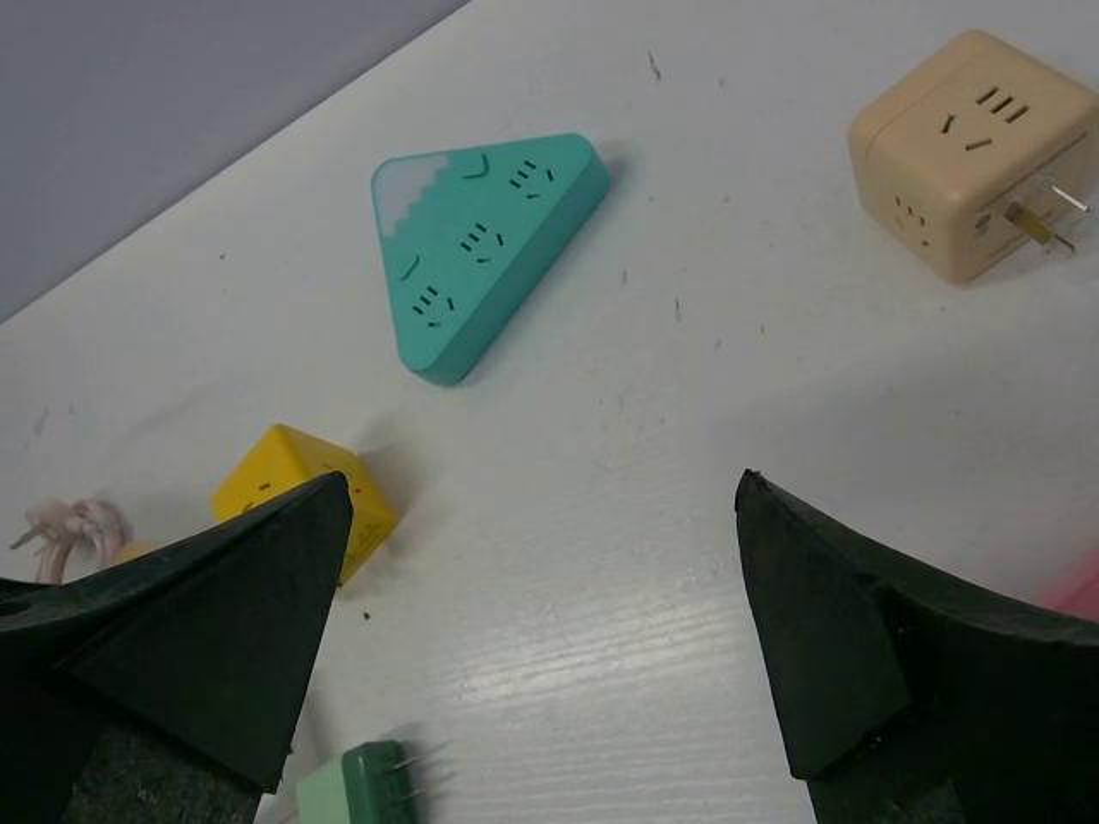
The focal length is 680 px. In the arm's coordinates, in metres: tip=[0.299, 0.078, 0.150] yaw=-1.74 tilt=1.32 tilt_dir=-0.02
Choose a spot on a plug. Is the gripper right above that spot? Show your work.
Plug: at (974, 153)
Spot straight below the gripper: (736, 582)
Offset right in the picture ≈ 0.108 m
Offset up in the picture ≈ 0.122 m
Picture right, in the arm's axes = (cos(yaw), sin(yaw)) = (cos(-1.74), sin(-1.74)) = (-0.168, -0.986)
Picture up, in the arm's axes = (-sin(yaw), cos(yaw)) = (0.986, -0.168)
Move = offset right × picture right + offset up × picture up = 0.108 × (-0.168, -0.986) + 0.122 × (0.986, -0.168) = (0.102, -0.127) m
Target = tip + move = (0.299, 0.078) + (0.102, -0.127) = (0.401, -0.049) m
Length of the move = √(0.102² + (-0.127)²) = 0.163 m
Lined up (within 0.02 m)? 0.163 ≥ 0.02, so no
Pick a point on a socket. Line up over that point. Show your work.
Socket: at (474, 222)
Spot straight below the gripper: (736, 582)
Offset right in the picture ≈ -0.109 m
Offset up in the picture ≈ 0.187 m
Picture right, in the arm's axes = (cos(yaw), sin(yaw)) = (cos(-1.74), sin(-1.74)) = (-0.168, -0.986)
Picture up, in the arm's axes = (-sin(yaw), cos(yaw)) = (0.986, -0.168)
Move = offset right × picture right + offset up × picture up = -0.109 × (-0.168, -0.986) + 0.187 × (0.986, -0.168) = (0.203, 0.076) m
Target = tip + move = (0.299, 0.078) + (0.203, 0.076) = (0.502, 0.154) m
Length of the move = √(0.203² + 0.076²) = 0.217 m
Lined up already (within 0.02 m)? 0.217 ≥ 0.02, so no
